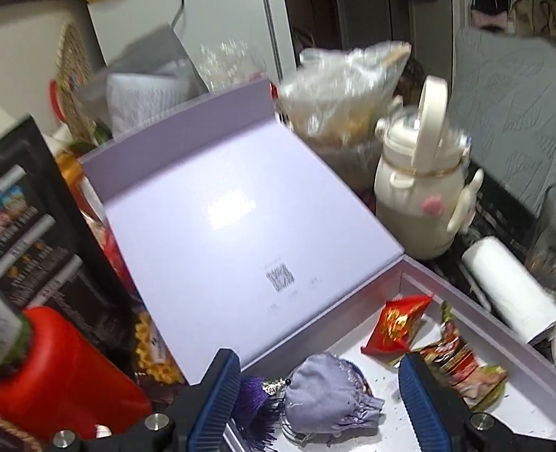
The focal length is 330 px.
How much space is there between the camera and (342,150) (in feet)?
1.341

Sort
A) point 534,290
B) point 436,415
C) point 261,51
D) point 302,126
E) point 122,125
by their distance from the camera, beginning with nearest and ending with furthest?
point 436,415, point 534,290, point 302,126, point 122,125, point 261,51

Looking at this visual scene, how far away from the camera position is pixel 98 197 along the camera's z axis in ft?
1.026

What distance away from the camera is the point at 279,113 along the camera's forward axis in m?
0.386

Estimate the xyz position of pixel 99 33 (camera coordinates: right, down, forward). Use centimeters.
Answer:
(-48.4, -52.2, 68.7)

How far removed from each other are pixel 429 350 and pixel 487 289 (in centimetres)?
12.5

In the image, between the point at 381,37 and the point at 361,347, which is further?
the point at 381,37

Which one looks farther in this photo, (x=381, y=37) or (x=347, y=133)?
(x=381, y=37)

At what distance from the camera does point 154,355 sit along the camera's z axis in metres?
0.287

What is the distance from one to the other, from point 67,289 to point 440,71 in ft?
7.522

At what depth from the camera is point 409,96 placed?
2.053m

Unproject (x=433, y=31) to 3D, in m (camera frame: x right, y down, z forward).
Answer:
(0.943, -1.303, 1.718)

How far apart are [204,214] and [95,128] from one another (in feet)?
1.069

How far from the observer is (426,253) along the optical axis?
0.335m

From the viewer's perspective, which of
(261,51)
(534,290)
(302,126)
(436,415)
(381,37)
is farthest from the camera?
(381,37)

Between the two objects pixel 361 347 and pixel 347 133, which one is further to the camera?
pixel 347 133

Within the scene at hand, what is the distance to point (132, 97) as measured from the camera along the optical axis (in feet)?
1.344

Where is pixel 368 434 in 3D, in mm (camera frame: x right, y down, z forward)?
(71, 168, 223)

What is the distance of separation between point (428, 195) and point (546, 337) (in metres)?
0.186

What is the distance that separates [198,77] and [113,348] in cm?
38.5

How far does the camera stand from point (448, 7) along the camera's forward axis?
4.724 ft

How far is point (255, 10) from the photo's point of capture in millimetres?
753

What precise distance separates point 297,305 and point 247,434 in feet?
0.393
